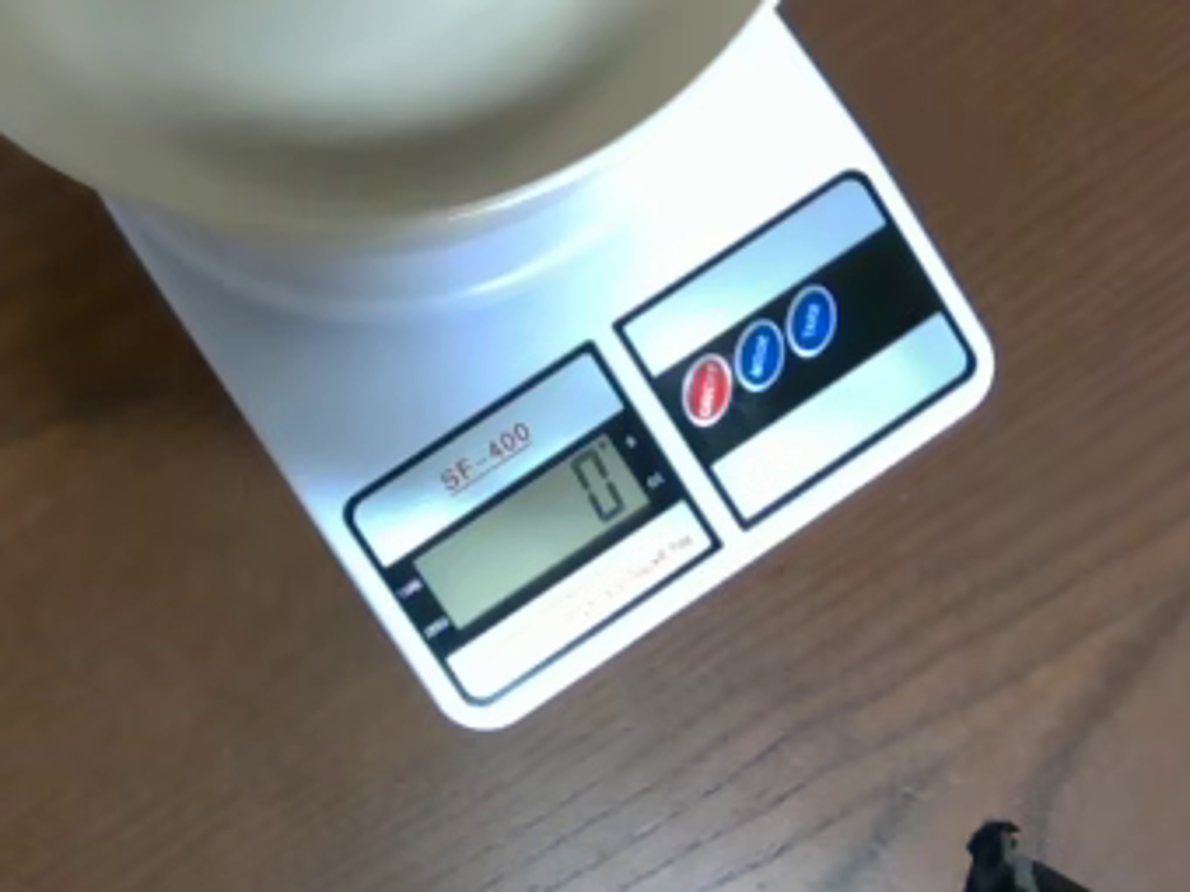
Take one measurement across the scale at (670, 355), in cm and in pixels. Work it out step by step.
Actual size ≈ 15.1 cm
Edges: (287, 477), (846, 110)
Apparent size = √((846 − 287)² + (477 − 110)²) = 669 px
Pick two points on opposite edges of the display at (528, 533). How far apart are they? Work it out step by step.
Actual size ≈ 5.2 cm
Edges: (434, 596), (627, 468)
Apparent size = √((627 − 434)² + (596 − 468)²) = 232 px
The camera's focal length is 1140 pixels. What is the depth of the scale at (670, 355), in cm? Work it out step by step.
Depth = focal length × actual size / apparent size = 1140 × 15.1 / 669 = 25.7 cm
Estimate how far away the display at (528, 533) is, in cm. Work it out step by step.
Depth = focal length × actual size / apparent size = 1140 × 5.2 / 232 = 25.6 cm
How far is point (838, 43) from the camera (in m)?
0.281
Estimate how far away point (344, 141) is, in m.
0.239
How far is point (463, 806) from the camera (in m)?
0.267
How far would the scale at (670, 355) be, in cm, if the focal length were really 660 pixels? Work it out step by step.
Depth = focal length × actual size / apparent size = 660 × 15.1 / 669 = 14.9 cm
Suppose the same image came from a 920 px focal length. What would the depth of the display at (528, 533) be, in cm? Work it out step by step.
Depth = focal length × actual size / apparent size = 920 × 5.2 / 232 = 20.6 cm
